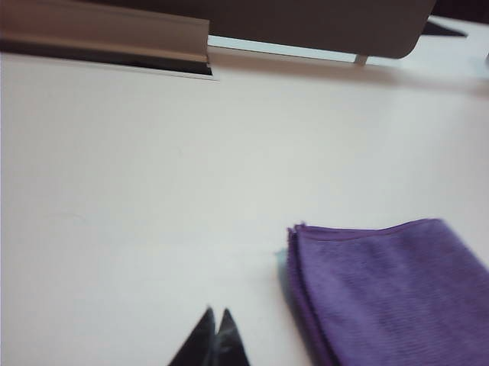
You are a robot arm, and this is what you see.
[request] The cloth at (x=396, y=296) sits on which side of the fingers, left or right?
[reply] right
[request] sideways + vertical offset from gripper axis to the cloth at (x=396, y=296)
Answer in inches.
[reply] right 4 and down 4
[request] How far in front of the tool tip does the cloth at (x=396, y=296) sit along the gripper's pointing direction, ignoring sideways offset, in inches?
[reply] 4
